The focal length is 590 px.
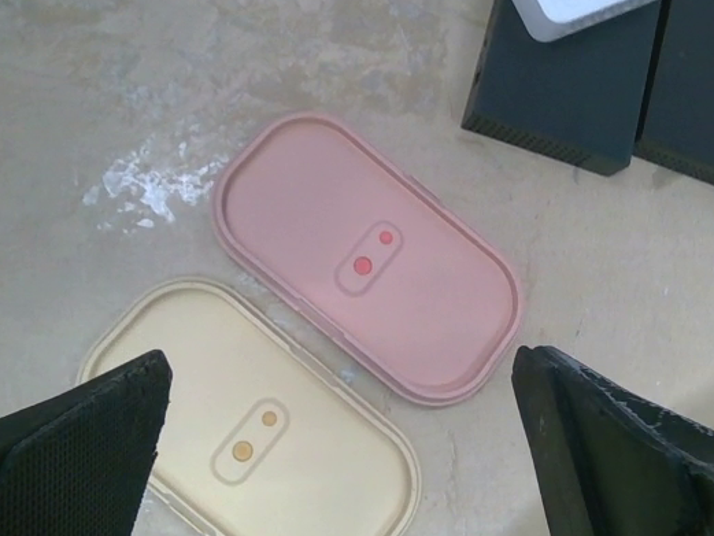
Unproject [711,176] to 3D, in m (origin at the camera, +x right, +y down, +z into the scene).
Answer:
(0.224, -0.058, 0.358)

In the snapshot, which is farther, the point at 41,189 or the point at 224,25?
the point at 224,25

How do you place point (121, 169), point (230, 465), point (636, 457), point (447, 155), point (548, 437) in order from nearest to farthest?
1. point (636, 457)
2. point (548, 437)
3. point (230, 465)
4. point (121, 169)
5. point (447, 155)

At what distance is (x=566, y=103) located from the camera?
13.34 inches

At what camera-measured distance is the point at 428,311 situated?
0.333m

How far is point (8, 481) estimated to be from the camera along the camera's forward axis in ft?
0.265

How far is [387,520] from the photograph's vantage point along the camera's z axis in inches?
12.52

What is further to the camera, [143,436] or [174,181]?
[174,181]

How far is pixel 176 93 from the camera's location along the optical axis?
1.114 feet

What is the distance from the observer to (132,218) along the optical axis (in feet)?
1.074

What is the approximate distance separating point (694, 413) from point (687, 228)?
0.115 metres

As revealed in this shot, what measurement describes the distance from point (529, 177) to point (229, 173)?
7.05 inches

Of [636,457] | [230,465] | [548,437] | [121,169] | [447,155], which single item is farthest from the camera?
[447,155]

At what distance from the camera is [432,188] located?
34.9cm

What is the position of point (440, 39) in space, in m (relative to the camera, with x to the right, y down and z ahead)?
(0.053, -0.143, 0.363)

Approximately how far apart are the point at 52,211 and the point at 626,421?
31.5cm

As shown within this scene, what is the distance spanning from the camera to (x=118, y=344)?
31.3 centimetres

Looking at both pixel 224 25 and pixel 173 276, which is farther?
pixel 224 25

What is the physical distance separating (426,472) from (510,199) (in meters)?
0.167

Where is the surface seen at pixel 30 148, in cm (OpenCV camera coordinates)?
(-17.8, -6.5, 32.7)

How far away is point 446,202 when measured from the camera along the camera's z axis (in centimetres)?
34.9

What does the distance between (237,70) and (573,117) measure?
199mm
